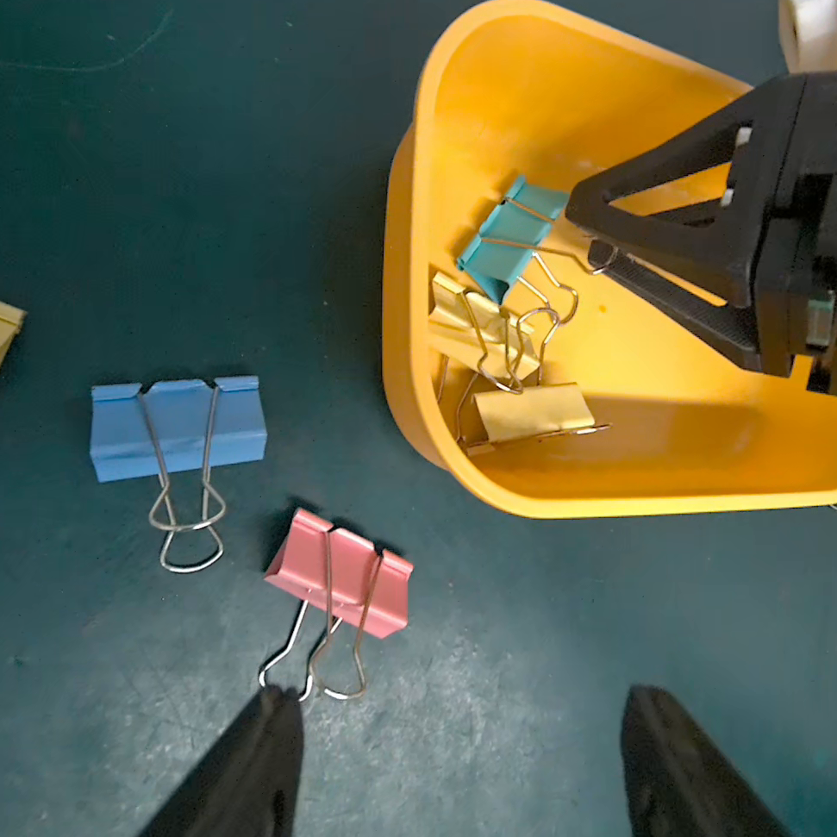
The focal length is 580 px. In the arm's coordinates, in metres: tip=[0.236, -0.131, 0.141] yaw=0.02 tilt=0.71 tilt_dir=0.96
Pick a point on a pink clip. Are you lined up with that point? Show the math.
Pink clip: at (297, 565)
Going straight down, the gripper lands at: (311, 577)
Error right in the image ≈ -0.004 m
Error up in the image ≈ 0.004 m
Image right, in the arm's axes = (cos(yaw), sin(yaw)) = (cos(0.02), sin(0.02)) = (1.000, 0.020)
Image up, in the arm's axes = (-sin(yaw), cos(yaw)) = (-0.020, 1.000)
Move = error right × image right + error up × image up = -0.004 × (1.000, 0.020) + 0.004 × (-0.020, 1.000) = (-0.004, 0.004) m
Target = tip + move = (0.236, -0.131) + (-0.004, 0.004) = (0.232, -0.127) m
Length of the move = √((-0.004)² + 0.004²) = 0.006 m
Lined up (within 0.02 m)? 0.006 < 0.02, so yes
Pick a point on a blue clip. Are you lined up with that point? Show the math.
Blue clip: at (521, 221)
Going straight down, the gripper lands at: (311, 577)
Error right in the image ≈ 0.090 m
Error up in the image ≈ 0.134 m
Image right, in the arm's axes = (cos(yaw), sin(yaw)) = (cos(0.02), sin(0.02)) = (1.000, 0.020)
Image up, in the arm's axes = (-sin(yaw), cos(yaw)) = (-0.020, 1.000)
Move = error right × image right + error up × image up = 0.090 × (1.000, 0.020) + 0.134 × (-0.020, 1.000) = (0.087, 0.136) m
Target = tip + move = (0.236, -0.131) + (0.087, 0.136) = (0.323, 0.005) m
Length of the move = √(0.087² + 0.136²) = 0.161 m
Lined up (within 0.02 m)? 0.161 ≥ 0.02, so no
